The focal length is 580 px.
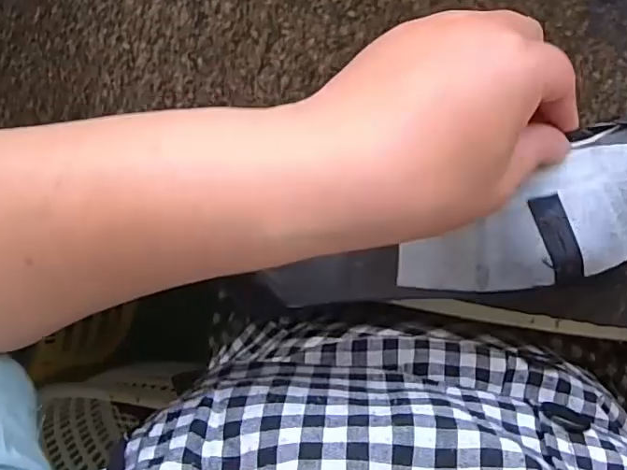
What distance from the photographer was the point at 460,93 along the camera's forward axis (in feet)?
0.535

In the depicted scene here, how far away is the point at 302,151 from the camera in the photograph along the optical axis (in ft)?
0.542

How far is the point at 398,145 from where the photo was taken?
0.165 metres

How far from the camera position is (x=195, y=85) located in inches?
11.32

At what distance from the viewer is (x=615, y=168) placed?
234 millimetres

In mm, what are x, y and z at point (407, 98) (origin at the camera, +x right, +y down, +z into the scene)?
(28, -41, 166)

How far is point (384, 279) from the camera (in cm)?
28.2

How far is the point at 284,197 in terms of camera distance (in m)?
0.166

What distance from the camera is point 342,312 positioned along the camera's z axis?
32.9cm

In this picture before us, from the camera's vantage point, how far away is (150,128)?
16.9 cm

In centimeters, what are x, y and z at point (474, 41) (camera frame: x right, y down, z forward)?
(5.0, -6.0, 16.7)
